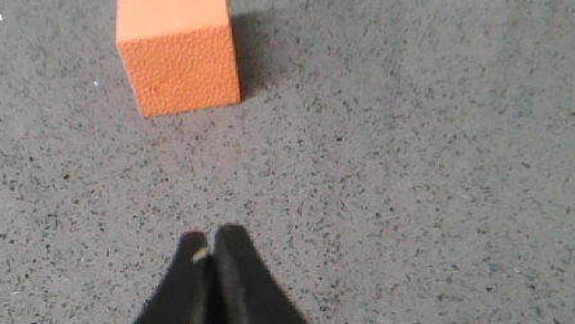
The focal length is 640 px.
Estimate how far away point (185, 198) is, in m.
0.33
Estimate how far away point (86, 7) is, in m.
0.45
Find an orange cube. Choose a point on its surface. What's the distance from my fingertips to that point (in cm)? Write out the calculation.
Where the fingertips would meet: at (227, 278), depth ≈ 11.7 cm
Orange cube: at (176, 47), depth ≈ 33.2 cm
Ahead = object depth - fingertip depth = 33.2 - 11.7 = 21.5 cm
Right of the fingertips ≈ -2.1 cm
Down from the fingertips ≈ -6.1 cm
Total distance = √(ahead² + right² + down²) = √(21.5² + (-2.1)² + (-6.1)²) = 22.4 cm
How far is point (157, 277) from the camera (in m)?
0.30
